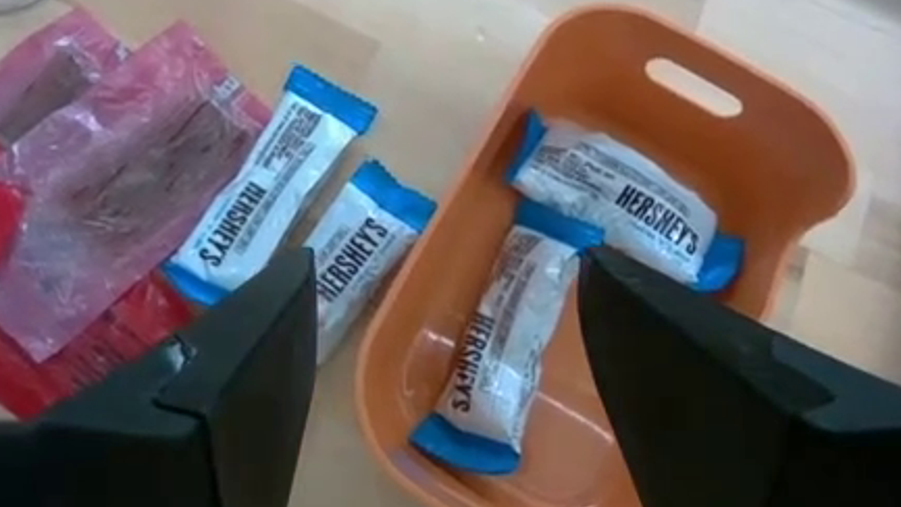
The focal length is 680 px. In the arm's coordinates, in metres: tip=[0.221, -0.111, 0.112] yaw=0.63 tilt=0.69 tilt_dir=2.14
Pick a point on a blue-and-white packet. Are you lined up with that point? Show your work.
Blue-and-white packet: at (325, 117)
Going straight down, the gripper lands at: (419, 342)
Gap right in the picture ~ -0.033 m
Gap up in the picture ~ 0.077 m
Picture right, in the arm's axes = (cos(yaw), sin(yaw)) = (cos(0.63), sin(0.63)) = (0.808, 0.589)
Picture up, in the arm's axes = (-sin(yaw), cos(yaw)) = (-0.589, 0.808)
Move = gap right * picture right + gap up * picture up = -0.033 * (0.808, 0.589) + 0.077 * (-0.589, 0.808) = (-0.072, 0.043) m
Goal = tip + move = (0.221, -0.111) + (-0.072, 0.043) = (0.149, -0.068) m
Length of the move = sqrt((-0.072)**2 + 0.043**2) = 0.084 m
Lined up (within 0.02 m)? 0.084 >= 0.02, so no
